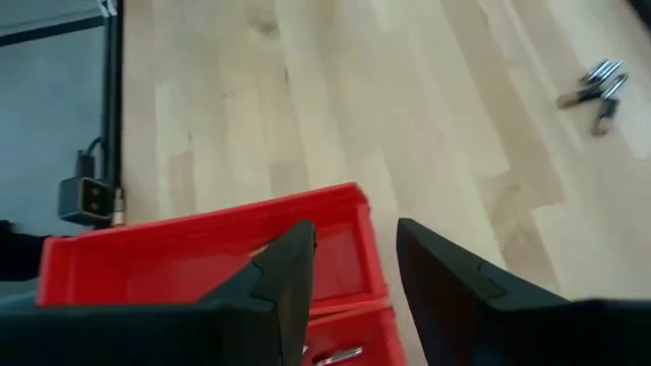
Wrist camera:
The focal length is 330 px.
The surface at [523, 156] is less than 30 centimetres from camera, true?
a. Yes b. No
b
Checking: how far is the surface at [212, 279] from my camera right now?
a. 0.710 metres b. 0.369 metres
b
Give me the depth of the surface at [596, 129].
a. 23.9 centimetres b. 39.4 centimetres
b
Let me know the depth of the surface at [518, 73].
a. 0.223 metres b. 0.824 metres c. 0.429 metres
c
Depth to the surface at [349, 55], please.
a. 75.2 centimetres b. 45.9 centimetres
b
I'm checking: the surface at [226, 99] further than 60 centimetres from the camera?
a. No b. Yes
a
